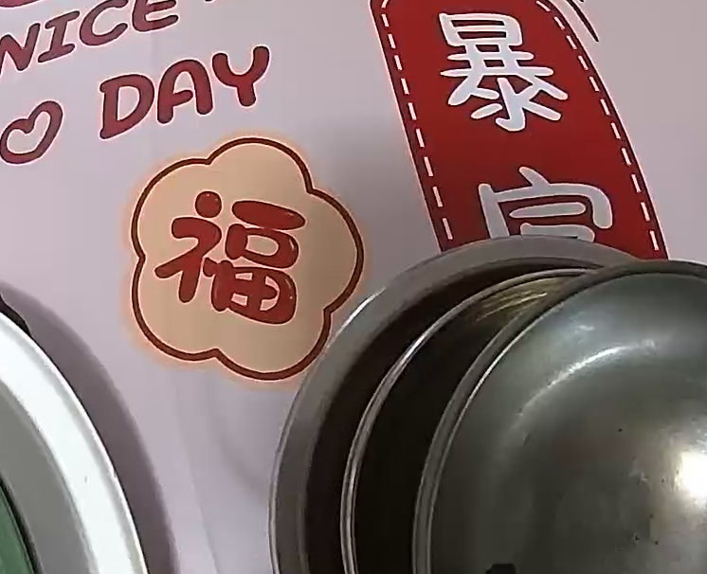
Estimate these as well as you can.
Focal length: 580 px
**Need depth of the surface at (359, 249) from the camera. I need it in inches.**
8.1

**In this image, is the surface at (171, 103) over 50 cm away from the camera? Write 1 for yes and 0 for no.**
0

